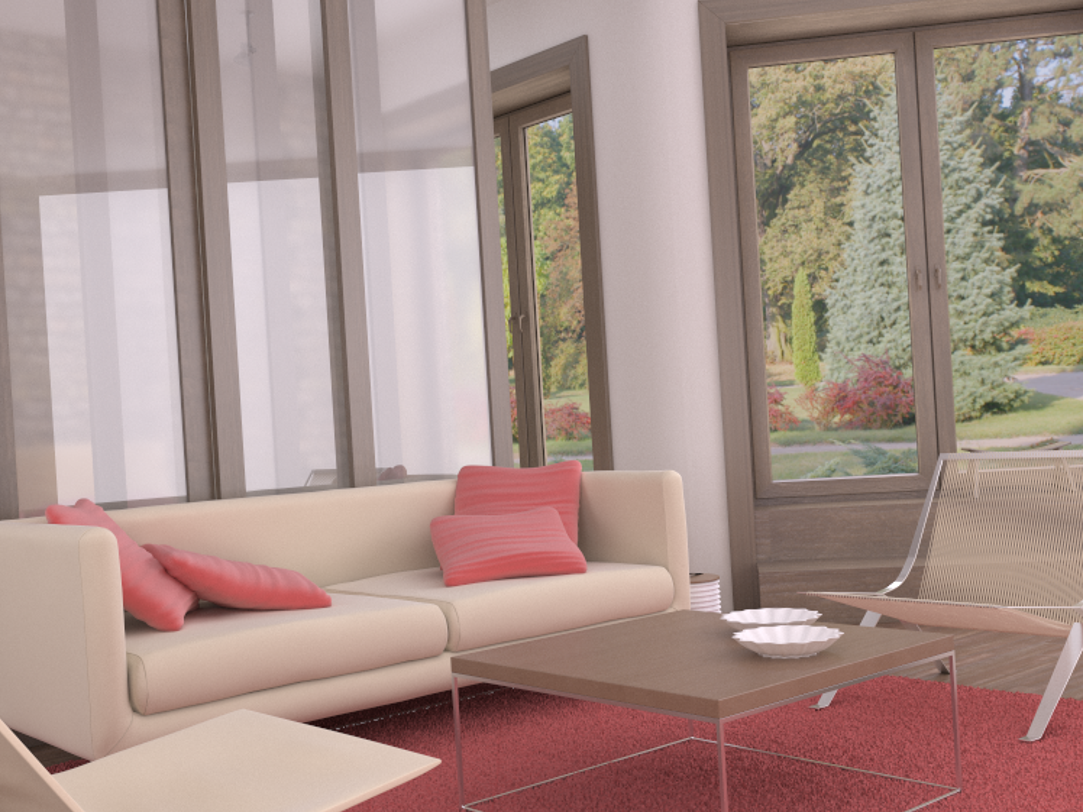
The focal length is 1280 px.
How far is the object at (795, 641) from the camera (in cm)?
292.9
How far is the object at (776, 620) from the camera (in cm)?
321.0
